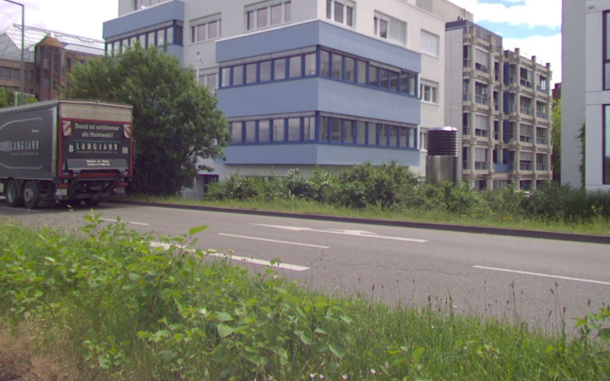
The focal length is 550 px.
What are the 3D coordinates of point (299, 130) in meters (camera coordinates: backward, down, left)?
(-34.96, -3.74, 0.35)

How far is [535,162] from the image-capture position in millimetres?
72185

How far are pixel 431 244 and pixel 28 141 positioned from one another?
46.3 feet

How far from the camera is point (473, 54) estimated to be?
5731 centimetres

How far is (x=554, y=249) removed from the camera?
30.7 ft

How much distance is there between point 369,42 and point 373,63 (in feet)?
4.25

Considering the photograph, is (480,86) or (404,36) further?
(480,86)

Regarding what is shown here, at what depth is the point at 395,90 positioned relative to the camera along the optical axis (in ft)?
131

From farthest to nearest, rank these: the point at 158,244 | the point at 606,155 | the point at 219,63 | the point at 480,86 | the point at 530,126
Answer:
the point at 530,126 → the point at 480,86 → the point at 219,63 → the point at 606,155 → the point at 158,244

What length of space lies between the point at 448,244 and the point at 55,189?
13.0 metres

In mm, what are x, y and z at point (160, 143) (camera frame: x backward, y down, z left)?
(-21307, -1787, 5584)

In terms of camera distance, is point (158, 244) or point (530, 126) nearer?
point (158, 244)

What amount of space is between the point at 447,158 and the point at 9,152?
16.9 meters

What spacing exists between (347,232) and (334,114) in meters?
20.6

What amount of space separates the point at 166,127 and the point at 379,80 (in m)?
18.8

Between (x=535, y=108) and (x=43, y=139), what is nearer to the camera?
(x=43, y=139)

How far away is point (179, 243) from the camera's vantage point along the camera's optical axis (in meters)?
10.5

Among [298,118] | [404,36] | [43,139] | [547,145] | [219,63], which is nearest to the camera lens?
[43,139]

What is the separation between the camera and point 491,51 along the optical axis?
60.8 m

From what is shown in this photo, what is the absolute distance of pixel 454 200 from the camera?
64.8ft

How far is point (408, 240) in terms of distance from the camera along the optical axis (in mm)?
10428

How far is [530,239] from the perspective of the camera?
1053cm

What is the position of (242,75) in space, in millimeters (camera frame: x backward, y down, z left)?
(-34633, -7117, 4001)
